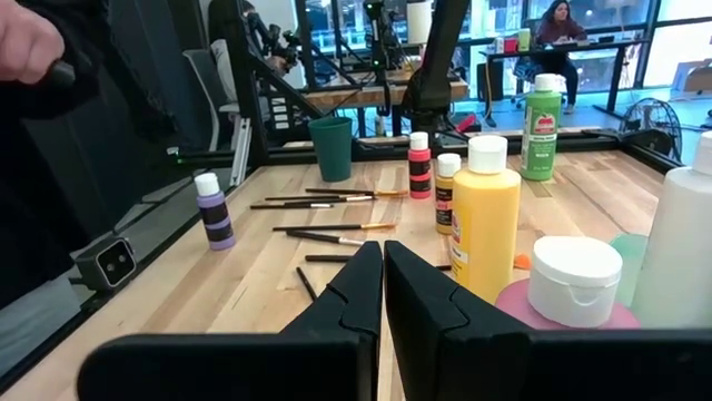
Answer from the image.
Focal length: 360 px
Input: Lining up with the white cap at column 487, row 145 — what's the left/right and up/down move for the gripper, in cm? Use signs: + is right and down.
Output: [8.5, -0.1]
Input: Which direction and how far sideways to align the fingertips with the tall yellow bottle at column 487, row 184, in cm? Use signs: + is right.
Output: 8.4
Input: The purple bottle at column 211, row 196, relative to the gripper: left side or right side?
Output: left
Input: If the hand keeps moving straight where it points, how far until the fingertips are level with the white cap at column 487, row 145, in cm?
Output: 16.2
